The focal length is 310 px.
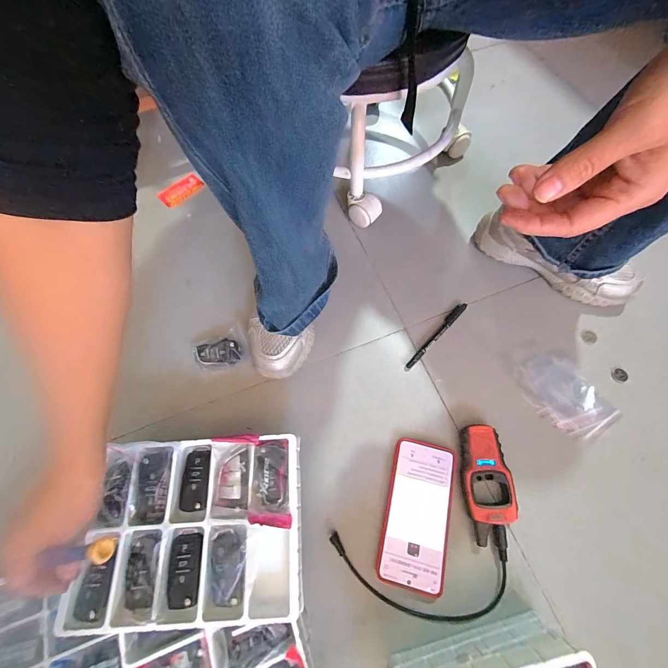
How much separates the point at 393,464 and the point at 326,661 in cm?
21.3

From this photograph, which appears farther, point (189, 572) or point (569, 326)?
point (569, 326)

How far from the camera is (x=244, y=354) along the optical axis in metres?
0.476

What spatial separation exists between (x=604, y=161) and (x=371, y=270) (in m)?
0.380

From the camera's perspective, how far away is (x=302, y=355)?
460 mm

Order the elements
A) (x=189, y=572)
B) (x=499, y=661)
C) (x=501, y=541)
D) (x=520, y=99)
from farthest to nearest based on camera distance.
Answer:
1. (x=520, y=99)
2. (x=501, y=541)
3. (x=189, y=572)
4. (x=499, y=661)

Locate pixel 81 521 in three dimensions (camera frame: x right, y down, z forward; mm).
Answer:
(-217, 161, 270)

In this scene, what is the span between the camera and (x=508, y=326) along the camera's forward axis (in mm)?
491

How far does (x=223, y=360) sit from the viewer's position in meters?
0.466

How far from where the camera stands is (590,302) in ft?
1.574

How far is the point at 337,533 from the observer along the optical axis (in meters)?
0.388

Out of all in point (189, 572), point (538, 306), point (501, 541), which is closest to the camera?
point (189, 572)

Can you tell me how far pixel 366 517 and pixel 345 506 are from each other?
29 mm

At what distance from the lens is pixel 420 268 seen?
0.542 m

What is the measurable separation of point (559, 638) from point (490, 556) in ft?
0.277

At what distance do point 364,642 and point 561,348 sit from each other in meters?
0.461

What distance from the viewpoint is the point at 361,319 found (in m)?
0.511

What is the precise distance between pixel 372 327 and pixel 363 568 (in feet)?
1.037

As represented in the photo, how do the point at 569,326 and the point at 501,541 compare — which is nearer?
the point at 501,541

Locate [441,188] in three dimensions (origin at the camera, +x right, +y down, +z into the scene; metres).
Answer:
(0.209, -0.283, 0.612)

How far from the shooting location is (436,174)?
617 millimetres

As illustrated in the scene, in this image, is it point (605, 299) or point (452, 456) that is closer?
point (452, 456)

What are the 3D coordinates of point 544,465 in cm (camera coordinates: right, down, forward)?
(28.0, 17.5, 42.0)
